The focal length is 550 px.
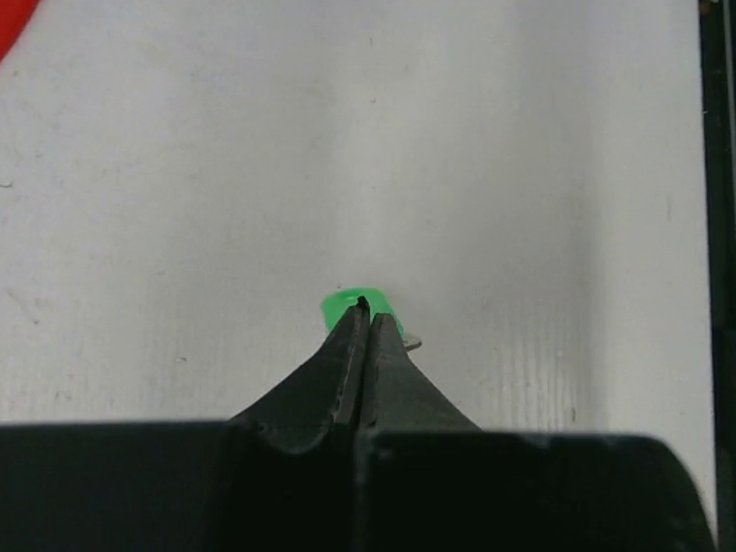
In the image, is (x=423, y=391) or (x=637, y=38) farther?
(x=637, y=38)

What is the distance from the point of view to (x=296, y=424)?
0.255ft

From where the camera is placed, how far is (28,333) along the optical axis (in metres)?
0.246

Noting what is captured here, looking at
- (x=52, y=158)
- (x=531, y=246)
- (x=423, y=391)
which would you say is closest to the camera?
(x=423, y=391)

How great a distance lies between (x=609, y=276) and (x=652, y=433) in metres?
0.066

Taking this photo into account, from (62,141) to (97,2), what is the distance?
0.071m

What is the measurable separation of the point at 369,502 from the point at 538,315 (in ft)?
0.681

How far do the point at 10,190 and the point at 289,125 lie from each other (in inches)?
5.20

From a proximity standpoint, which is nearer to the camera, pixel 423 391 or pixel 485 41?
pixel 423 391

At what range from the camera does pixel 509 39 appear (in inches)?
9.54

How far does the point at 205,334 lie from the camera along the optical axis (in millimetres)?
239

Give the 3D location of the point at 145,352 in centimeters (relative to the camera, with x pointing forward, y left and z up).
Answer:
(24.1, 9.5, -3.3)

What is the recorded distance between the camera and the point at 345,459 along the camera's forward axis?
42 millimetres

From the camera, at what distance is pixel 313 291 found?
23.7 centimetres

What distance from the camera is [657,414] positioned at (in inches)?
8.63

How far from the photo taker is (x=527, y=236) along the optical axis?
23.2 centimetres

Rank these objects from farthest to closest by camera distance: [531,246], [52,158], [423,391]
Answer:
[52,158], [531,246], [423,391]

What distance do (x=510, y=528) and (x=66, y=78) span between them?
0.293 meters

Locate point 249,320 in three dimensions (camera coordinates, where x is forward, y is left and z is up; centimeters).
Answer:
(23.8, 5.1, -1.9)

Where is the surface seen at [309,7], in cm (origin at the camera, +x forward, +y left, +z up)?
(25.2, 2.7, 12.5)

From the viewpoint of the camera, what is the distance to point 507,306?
229 millimetres

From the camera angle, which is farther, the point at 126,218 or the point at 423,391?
the point at 126,218

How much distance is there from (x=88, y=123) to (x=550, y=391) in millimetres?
238
